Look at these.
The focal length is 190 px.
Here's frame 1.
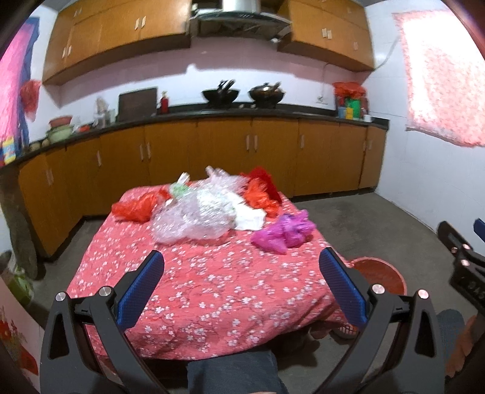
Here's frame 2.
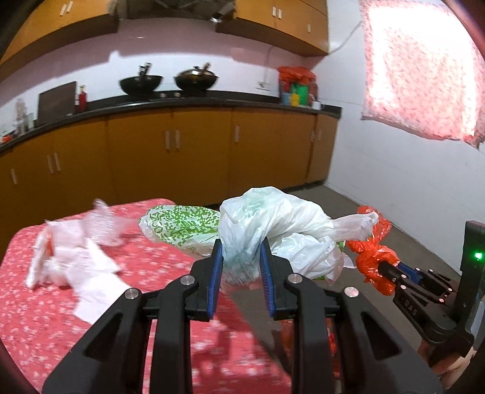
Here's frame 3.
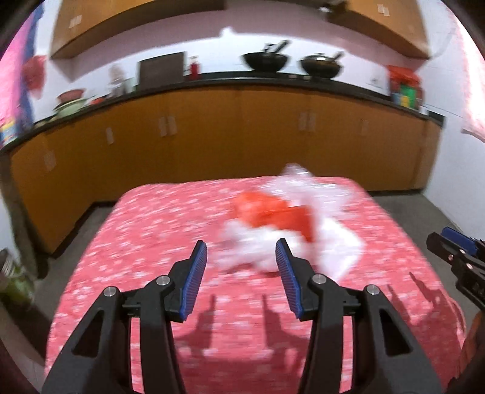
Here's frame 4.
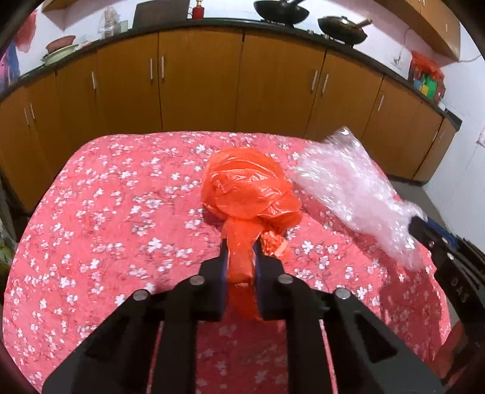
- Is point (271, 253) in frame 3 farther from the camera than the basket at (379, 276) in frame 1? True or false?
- false
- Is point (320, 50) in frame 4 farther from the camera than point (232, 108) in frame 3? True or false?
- false
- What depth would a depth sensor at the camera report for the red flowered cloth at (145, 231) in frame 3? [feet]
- 0.9 ft
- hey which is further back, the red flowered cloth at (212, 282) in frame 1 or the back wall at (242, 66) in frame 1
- the back wall
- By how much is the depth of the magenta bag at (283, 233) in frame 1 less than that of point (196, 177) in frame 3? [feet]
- 2.4 ft
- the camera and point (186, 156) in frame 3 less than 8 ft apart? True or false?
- true
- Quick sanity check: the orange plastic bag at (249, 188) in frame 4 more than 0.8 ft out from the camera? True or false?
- false
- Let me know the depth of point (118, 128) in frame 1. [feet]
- 3.4 ft
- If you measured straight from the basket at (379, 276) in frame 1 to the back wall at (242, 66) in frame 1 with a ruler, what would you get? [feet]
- 6.4 ft
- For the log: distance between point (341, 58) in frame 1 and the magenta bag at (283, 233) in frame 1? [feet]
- 6.9 ft
